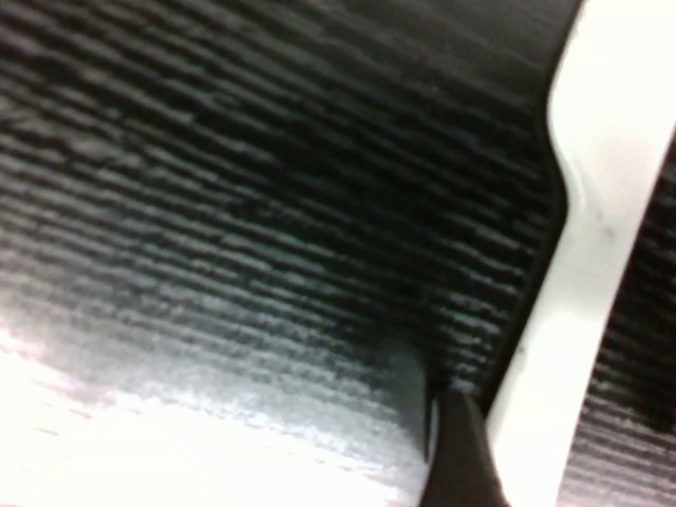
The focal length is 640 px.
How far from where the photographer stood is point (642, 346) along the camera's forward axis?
0.406 ft

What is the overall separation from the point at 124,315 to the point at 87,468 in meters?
0.03

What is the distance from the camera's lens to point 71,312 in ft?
0.35

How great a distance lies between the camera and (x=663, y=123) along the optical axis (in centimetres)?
11.4

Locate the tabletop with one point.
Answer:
(264,190)

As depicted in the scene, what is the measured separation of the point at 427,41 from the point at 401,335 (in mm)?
50

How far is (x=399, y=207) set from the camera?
109 mm

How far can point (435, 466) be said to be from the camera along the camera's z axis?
0.09 metres

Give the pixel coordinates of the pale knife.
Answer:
(575, 264)

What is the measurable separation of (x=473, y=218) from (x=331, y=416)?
1.74 inches

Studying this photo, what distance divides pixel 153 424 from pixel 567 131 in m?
0.09

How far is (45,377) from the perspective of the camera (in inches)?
4.33

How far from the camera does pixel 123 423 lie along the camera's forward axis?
0.372 ft

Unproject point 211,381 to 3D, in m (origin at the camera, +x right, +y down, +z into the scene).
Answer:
(-0.022, 0.020, 0.113)

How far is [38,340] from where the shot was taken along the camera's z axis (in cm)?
10.8

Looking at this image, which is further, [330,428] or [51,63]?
[330,428]

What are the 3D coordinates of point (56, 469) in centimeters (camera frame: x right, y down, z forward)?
(-4.9, 3.6, 11.4)
